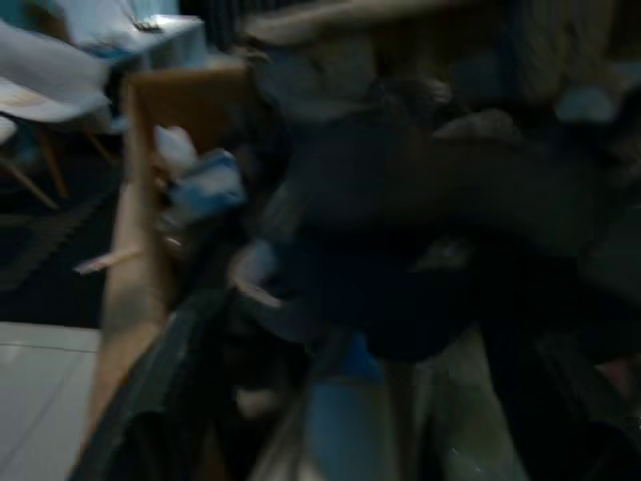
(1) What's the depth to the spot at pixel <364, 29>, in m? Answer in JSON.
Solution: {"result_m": 0.135}
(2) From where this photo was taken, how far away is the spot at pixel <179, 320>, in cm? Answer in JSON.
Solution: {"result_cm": 8.3}
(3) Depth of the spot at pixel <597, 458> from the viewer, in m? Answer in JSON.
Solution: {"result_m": 0.065}
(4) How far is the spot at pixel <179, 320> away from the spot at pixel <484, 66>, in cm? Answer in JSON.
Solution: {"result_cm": 14.4}
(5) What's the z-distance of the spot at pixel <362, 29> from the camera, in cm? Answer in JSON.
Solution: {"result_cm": 13.5}
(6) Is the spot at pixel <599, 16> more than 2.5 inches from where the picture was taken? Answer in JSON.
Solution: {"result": true}
